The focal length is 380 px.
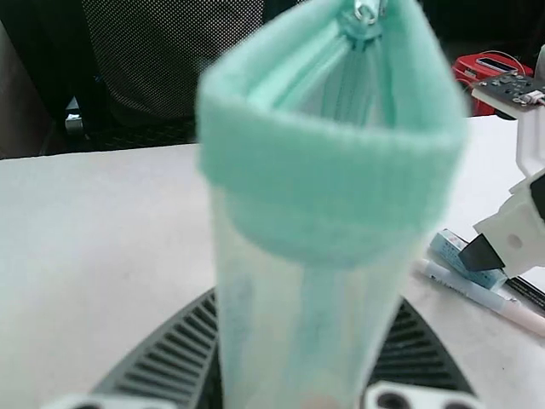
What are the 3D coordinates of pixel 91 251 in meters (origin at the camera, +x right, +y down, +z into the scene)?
(-0.142, 0.038, 0.304)

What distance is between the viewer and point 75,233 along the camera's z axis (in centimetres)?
32.0

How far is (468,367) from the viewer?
0.233m

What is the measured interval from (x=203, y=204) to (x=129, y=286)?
0.095 m

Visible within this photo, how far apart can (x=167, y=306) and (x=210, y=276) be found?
3.6cm

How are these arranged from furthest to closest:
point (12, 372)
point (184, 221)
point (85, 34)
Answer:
point (85, 34) > point (184, 221) > point (12, 372)

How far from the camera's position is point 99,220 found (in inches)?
12.99

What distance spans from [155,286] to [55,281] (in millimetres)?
75

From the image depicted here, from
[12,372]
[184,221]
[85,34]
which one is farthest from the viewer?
[85,34]

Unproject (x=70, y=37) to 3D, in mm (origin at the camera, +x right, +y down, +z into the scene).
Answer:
(-328, -268, 625)

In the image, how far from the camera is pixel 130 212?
336mm

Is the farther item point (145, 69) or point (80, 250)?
point (145, 69)

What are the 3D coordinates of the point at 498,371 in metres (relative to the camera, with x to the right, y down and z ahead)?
(0.135, 0.101, 0.230)

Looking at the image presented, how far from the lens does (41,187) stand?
364 mm

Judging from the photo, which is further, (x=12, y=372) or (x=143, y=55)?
(x=143, y=55)

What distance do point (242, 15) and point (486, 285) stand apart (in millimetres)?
504

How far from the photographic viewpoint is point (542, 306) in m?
0.259

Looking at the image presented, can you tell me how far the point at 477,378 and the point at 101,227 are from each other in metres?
0.293

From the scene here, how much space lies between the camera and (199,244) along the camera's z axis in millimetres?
305

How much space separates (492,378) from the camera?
0.227 meters

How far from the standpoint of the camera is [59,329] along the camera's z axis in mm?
255

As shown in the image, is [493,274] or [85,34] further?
[85,34]

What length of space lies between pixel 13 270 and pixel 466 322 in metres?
0.327
